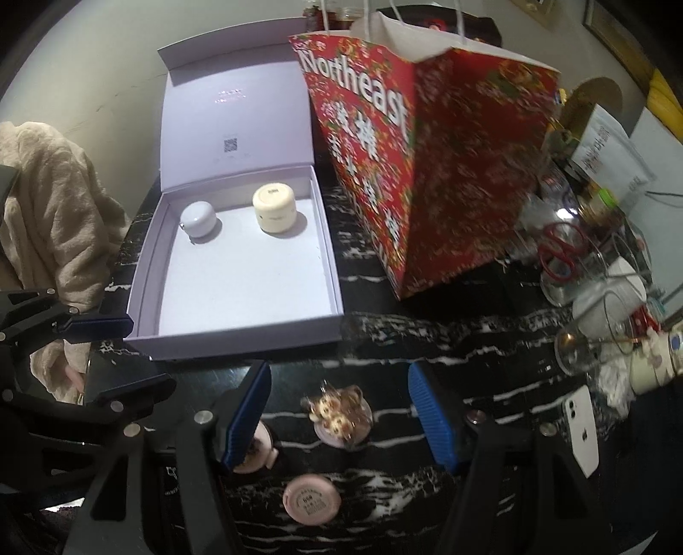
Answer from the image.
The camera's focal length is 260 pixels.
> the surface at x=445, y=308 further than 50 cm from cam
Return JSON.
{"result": false}
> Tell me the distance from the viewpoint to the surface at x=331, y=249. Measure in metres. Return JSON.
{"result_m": 0.254}
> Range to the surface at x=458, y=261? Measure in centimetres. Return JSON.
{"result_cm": 27.7}
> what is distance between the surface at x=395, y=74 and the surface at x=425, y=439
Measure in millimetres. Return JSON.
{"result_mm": 292}
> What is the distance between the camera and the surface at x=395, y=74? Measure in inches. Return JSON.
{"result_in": 3.9}
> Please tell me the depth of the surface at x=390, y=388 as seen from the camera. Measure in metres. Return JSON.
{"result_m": 0.248}
